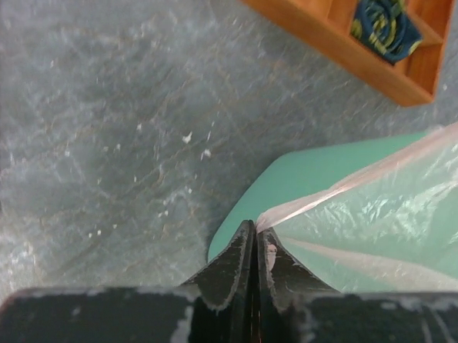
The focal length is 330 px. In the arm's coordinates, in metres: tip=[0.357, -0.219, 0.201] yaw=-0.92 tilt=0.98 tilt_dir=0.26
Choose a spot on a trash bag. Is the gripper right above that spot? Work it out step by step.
Trash bag: at (452, 218)
Going straight down, the gripper lands at: (156, 205)
Gap right in the image ≈ 0.079 m
Gap up in the image ≈ 0.004 m
Image right, in the arm's axes = (cos(yaw), sin(yaw)) = (cos(-0.92), sin(-0.92)) = (0.606, -0.796)
Image up, in the arm's axes = (-sin(yaw), cos(yaw)) = (0.796, 0.606)
Move = gap right × image right + gap up × image up = 0.079 × (0.606, -0.796) + 0.004 × (0.796, 0.606) = (0.051, -0.060) m
New position = tip + move = (0.357, -0.219) + (0.051, -0.060) = (0.408, -0.279) m
Distance to move = √(0.051² + (-0.060)²) = 0.079 m
Lined up (within 0.02 m)? 0.079 ≥ 0.02, so no
